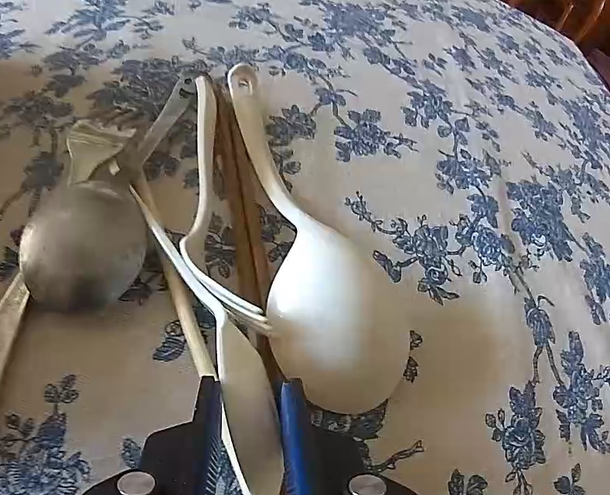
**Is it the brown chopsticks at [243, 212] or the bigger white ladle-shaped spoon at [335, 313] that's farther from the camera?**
That's the brown chopsticks.

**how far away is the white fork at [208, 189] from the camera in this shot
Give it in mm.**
Close to 190 mm.

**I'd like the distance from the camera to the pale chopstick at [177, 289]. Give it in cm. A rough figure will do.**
Estimated at 16 cm.

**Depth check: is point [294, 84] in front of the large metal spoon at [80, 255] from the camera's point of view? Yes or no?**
no

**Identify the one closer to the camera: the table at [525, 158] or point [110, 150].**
Pretty sure it's point [110, 150].

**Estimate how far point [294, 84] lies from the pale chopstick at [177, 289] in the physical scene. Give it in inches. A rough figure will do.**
Around 6 in.

